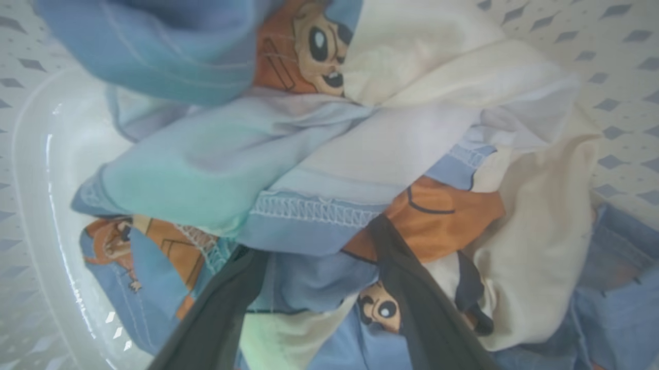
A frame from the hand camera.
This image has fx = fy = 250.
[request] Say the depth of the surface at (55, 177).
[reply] ~0.109 m
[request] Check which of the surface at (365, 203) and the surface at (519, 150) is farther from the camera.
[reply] the surface at (519, 150)
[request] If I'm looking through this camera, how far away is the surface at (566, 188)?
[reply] ~0.101 m
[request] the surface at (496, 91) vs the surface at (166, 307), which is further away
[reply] the surface at (166, 307)
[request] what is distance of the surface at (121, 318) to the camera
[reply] ~0.116 m
